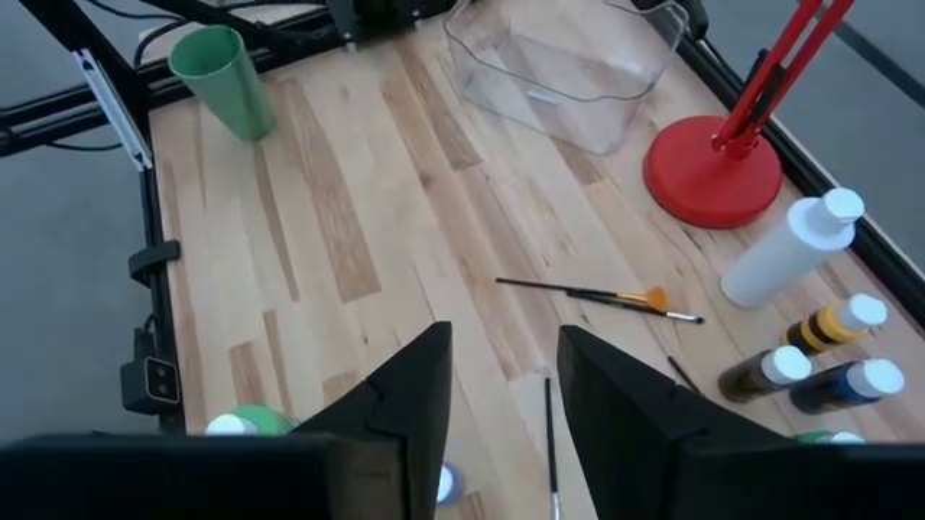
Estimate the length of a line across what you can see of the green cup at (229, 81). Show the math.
True span ~ 7.7 cm
Opposite edges: (205, 105), (251, 61)
Span in the image = sqrt((251 - 205)**2 + (105 - 61)**2) = 64 px
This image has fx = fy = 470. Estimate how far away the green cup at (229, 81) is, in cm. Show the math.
Distance = focal length * true span / span in the image = 470 * 7.7 / 64 = 56.5 cm
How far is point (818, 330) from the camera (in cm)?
41.7
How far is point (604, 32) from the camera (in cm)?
68.0
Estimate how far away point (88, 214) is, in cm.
163.6
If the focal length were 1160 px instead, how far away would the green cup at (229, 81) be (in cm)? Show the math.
Distance = focal length * true span / span in the image = 1160 * 7.7 / 64 = 139.6 cm
